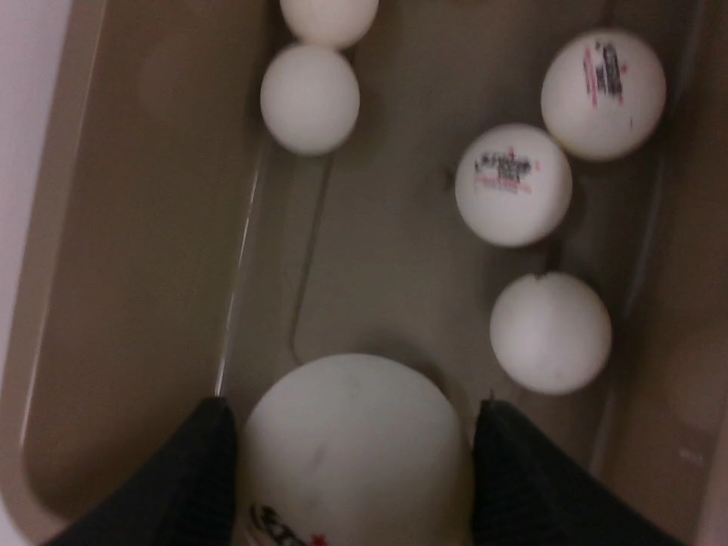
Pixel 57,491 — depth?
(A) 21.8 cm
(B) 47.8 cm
(A) 21.8 cm
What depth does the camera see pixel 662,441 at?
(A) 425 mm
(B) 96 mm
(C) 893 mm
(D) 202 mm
(D) 202 mm
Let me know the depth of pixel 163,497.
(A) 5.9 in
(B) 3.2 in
(B) 3.2 in
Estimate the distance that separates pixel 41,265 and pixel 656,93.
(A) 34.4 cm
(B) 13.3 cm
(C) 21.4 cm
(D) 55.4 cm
(C) 21.4 cm
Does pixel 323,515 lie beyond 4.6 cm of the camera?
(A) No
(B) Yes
(B) Yes
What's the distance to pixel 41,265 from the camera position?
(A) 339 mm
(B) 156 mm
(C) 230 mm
(C) 230 mm
